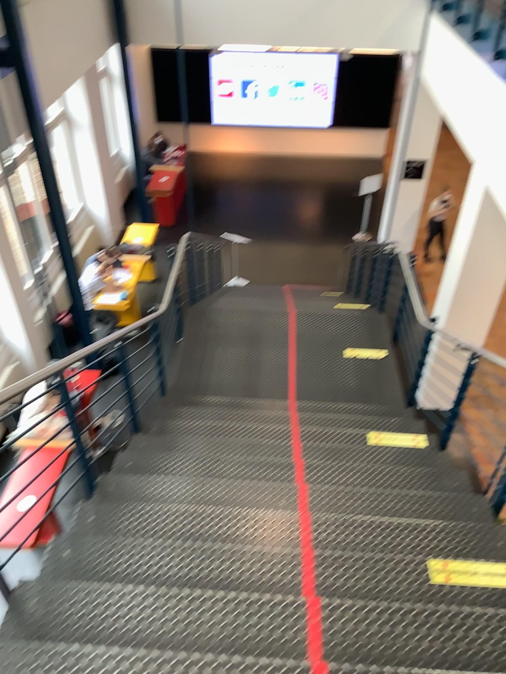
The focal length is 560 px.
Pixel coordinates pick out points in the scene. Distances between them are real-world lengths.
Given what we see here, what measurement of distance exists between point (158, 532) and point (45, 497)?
0.54 m

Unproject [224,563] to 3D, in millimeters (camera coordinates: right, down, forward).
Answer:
(-120, 1007, 2389)

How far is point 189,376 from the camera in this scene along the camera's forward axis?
4961mm

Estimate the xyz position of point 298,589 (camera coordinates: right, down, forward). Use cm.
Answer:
(18, 103, 219)

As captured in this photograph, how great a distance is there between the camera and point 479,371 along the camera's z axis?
3.17 metres

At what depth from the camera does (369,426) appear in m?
4.30

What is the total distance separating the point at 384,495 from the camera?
308 centimetres

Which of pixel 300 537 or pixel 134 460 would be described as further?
pixel 134 460

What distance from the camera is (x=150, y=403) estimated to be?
15.2 feet

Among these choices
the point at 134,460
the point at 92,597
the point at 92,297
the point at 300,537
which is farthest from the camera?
the point at 134,460

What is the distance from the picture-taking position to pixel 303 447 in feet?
12.6

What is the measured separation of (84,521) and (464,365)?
91.0 inches

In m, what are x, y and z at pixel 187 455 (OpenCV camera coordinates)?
(-0.42, 0.82, 3.60)

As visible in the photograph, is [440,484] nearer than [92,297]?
No

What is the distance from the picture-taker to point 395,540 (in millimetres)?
2621

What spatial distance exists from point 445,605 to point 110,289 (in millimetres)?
2144

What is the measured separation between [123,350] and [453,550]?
247 centimetres

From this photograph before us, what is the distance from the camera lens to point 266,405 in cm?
470

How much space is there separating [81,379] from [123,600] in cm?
132

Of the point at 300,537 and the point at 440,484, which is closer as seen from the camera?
the point at 300,537

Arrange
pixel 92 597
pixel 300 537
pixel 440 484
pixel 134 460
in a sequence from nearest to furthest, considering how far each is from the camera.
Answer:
pixel 300 537 → pixel 92 597 → pixel 440 484 → pixel 134 460

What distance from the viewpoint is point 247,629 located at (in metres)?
2.00

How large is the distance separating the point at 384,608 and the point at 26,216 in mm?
2187
